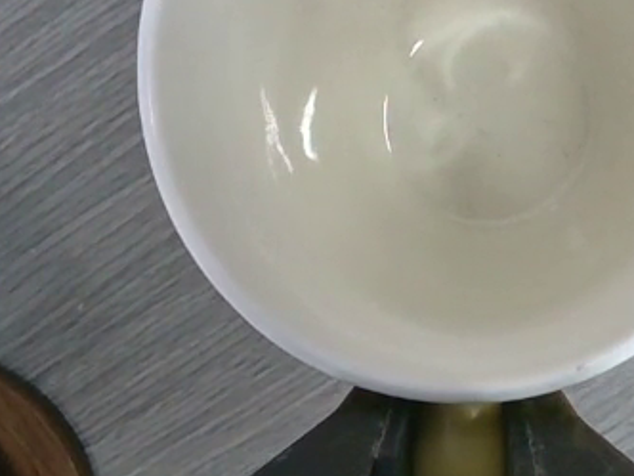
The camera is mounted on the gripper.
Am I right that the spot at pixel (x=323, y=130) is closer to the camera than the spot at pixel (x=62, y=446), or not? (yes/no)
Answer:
yes
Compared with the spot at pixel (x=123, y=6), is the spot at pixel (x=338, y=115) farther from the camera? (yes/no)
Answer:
no
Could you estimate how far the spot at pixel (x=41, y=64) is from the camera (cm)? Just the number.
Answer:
23.6
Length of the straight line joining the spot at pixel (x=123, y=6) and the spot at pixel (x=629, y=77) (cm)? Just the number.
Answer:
15.5
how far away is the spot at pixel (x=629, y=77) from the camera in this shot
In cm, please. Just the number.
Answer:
11.1
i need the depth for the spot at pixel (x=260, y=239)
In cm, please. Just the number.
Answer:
10.7
